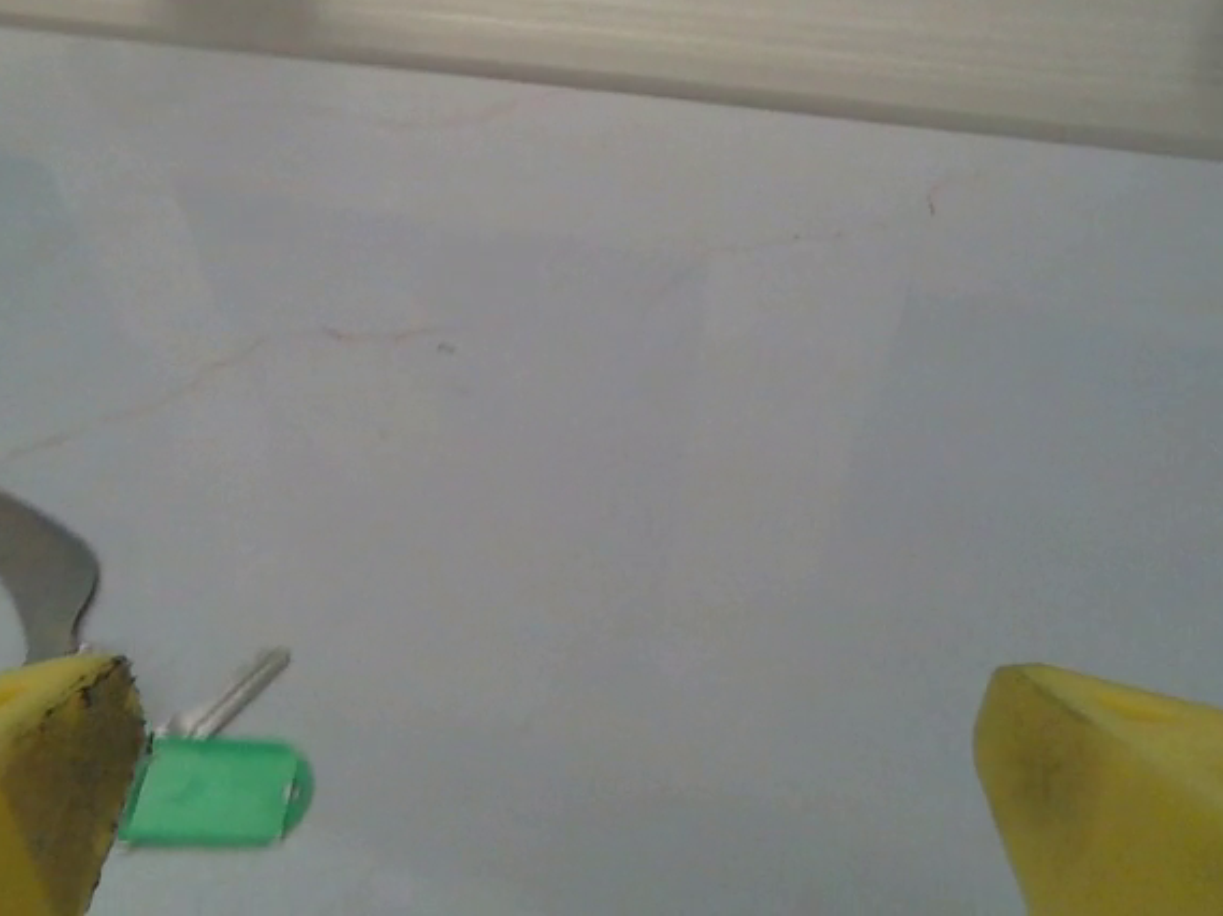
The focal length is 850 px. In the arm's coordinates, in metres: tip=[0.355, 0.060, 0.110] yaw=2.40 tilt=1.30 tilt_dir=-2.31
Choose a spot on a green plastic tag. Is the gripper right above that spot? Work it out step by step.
Green plastic tag: at (216, 785)
Spot straight below the gripper: below the picture
Gap right in the picture ≈ -0.074 m
Gap up in the picture ≈ 0.032 m
Picture right, in the arm's axes = (cos(yaw), sin(yaw)) = (cos(2.40), sin(2.40)) = (-0.737, 0.675)
Picture up, in the arm's axes = (-sin(yaw), cos(yaw)) = (-0.675, -0.737)
Move = gap right · picture right + gap up · picture up = -0.074 · (-0.737, 0.675) + 0.032 · (-0.675, -0.737) = (0.033, -0.074) m
Target = tip + move = (0.355, 0.060) + (0.033, -0.074) = (0.388, -0.014) m
Length of the move = √(0.033² + (-0.074)²) = 0.081 m
Lined up (within 0.02 m)? 0.081 ≥ 0.02, so no
